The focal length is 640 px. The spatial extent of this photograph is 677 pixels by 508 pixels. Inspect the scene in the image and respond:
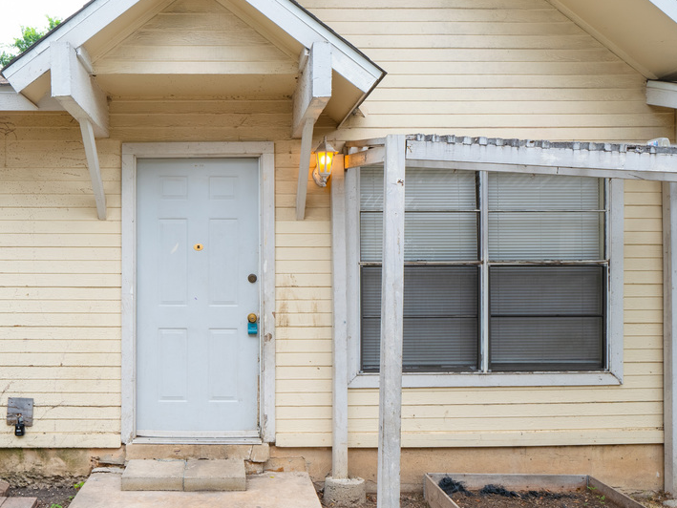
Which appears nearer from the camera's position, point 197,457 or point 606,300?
point 197,457

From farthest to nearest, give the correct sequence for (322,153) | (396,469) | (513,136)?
(513,136) > (322,153) > (396,469)

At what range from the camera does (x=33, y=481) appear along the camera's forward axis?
14.5 ft

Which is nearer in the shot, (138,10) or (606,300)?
(138,10)

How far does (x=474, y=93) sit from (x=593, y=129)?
95cm

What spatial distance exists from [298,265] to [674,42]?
299 cm

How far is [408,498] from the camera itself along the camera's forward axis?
4881mm

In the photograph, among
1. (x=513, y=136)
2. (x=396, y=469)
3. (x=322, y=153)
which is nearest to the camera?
(x=396, y=469)

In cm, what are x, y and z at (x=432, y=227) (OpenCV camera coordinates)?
(66, -18, 522)

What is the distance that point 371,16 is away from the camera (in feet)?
16.7

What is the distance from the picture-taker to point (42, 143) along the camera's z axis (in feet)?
15.1

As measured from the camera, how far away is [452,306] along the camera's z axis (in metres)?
5.21

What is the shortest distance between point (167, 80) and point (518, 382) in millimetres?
3447

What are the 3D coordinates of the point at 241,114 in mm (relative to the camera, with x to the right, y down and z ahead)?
(-781, -1037, 4836)

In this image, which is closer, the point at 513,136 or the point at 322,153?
the point at 322,153

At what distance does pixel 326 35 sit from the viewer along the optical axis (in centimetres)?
404

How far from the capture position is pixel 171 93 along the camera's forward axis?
15.3 feet

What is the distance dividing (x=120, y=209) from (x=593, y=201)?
145 inches

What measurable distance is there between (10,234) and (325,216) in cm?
241

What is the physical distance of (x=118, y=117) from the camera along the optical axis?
4.66 meters

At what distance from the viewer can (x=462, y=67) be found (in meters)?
5.21

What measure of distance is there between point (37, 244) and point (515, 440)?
3952 mm

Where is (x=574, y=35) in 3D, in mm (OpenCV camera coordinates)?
(1706, -1630, 5359)
